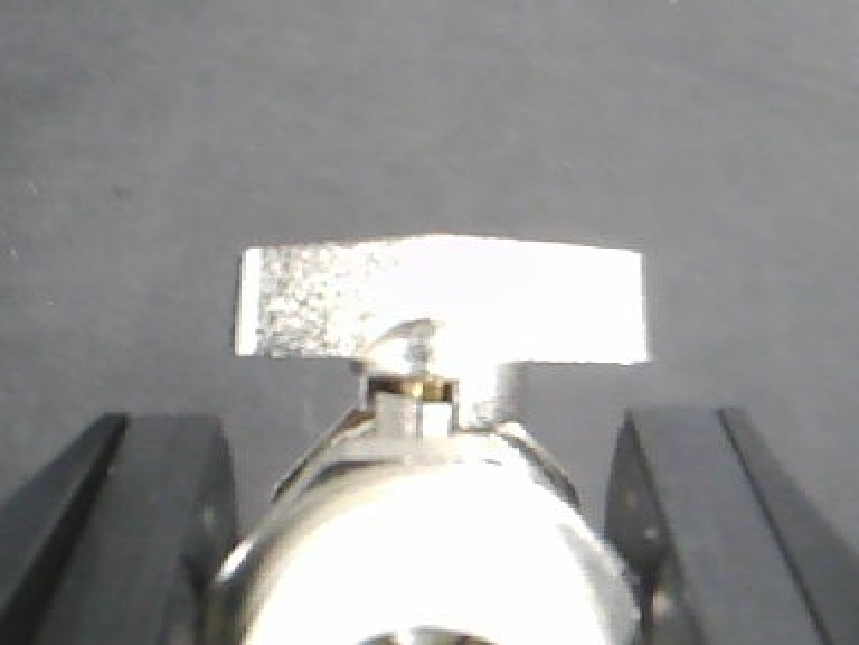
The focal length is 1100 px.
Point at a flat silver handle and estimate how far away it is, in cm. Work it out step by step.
Location: (441, 303)
Opposite edges: (240, 306), (643, 306)
Size in the image = 643 - 240 = 403 px
True size ≈ 4.9 cm
Distance from the camera = focal length × true size / size in the image = 1100 × 4.9 / 403 = 13.4 cm
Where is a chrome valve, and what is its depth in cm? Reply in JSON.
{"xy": [426, 538], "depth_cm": 9.5}
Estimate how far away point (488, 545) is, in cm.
9.4
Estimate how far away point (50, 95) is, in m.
0.595
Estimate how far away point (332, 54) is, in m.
0.655
